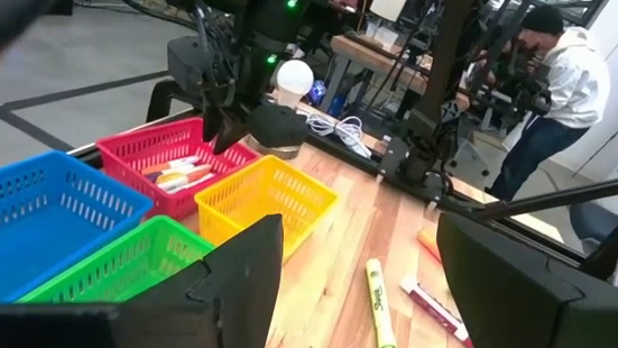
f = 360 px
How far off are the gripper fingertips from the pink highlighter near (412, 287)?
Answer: 36.3 cm in a straight line.
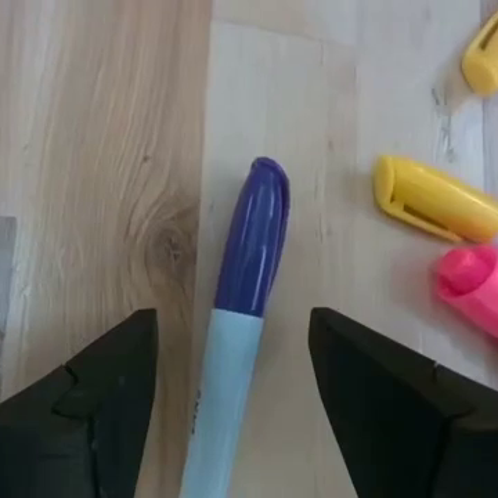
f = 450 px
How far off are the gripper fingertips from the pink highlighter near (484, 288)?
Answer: 6.4 cm in a straight line.
